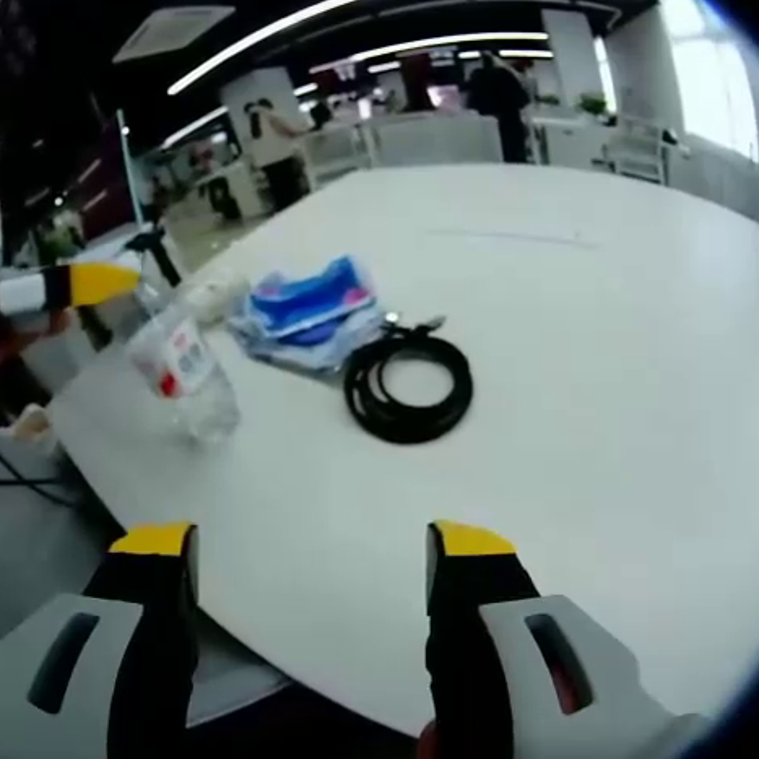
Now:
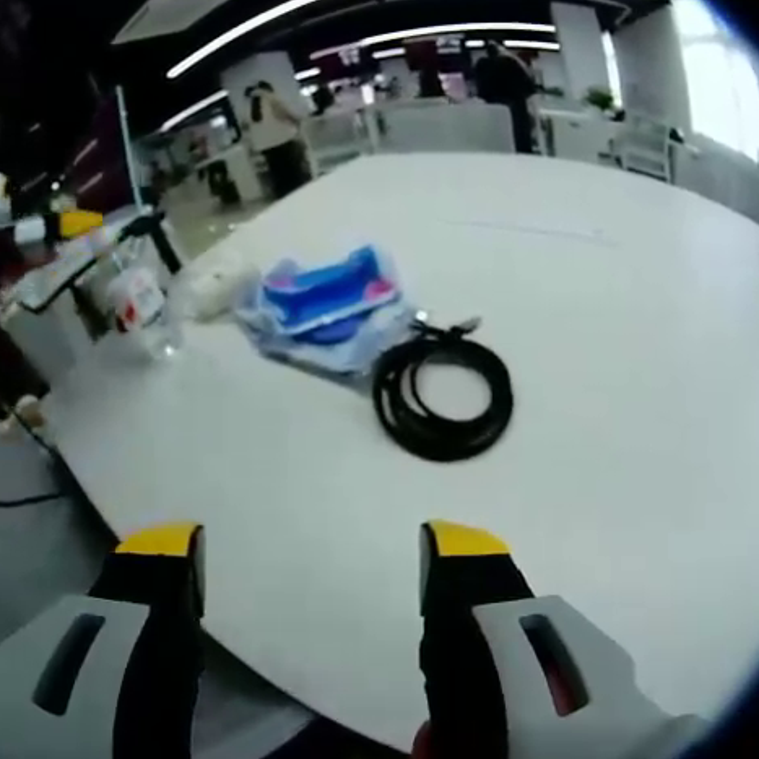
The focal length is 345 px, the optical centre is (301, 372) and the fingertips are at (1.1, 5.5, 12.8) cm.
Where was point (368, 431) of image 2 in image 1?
[339, 420]
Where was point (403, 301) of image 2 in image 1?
[377, 305]
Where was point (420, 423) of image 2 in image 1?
[385, 411]
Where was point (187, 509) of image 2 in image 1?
[182, 497]
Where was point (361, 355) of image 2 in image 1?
[335, 353]
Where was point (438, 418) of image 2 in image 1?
[401, 406]
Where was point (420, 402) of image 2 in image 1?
[385, 392]
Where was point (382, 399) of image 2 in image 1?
[353, 391]
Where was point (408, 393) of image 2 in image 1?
[375, 385]
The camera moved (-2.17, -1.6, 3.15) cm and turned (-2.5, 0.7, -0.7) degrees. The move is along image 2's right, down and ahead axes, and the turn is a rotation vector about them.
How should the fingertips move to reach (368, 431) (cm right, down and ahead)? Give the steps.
Same point in image 1: (339, 420)
Lens distortion: small
Corrected for the turn = (339, 420) rotated by (2.5, -0.7, 0.7) degrees = (334, 405)
Disparity in x = 334 - 368 = -34 px
Pixels from centre = 334 - 301 = 33 px
Depth = (focal length × move right - pixels from centre × move ahead) / disparity = (345 × (-2.17) - 33 × 3.15) / (-34) = (-748.65 - 103.95) / (-34) = -852.6 / (-34) = 25.1 cm
Right of the camera = (x - centre x) × depth / focal length = (368 - 301) × 25.1 / 345 = 4.9 cm
Down from the camera = (y - centre y) × depth / focal length = (431 - 372) × 25.1 / 345 = 4.3 cm
From the fingertips = (right, down, depth) - fingertips = (4.9, 4.3, 25.1) - (1.1, 5.5, 12.8) = (3.8, -1.2, 12.3) cm
Would closing now pinch that exact spot? no
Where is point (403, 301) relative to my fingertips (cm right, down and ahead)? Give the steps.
Same point in image 1: (377, 305)
Lens distortion: too large to triangulate
Estimated depth ≈ 32.1 cm
Right of the camera ≈ 10.0 cm
Down from the camera ≈ -7.0 cm
From the fingertips = (right, down, depth) - fingertips = (10.0, -7.0, 32.1) - (1.1, 5.5, 12.8) = (8.9, -12.5, 19.3) cm
Would closing now pinch that exact spot? no
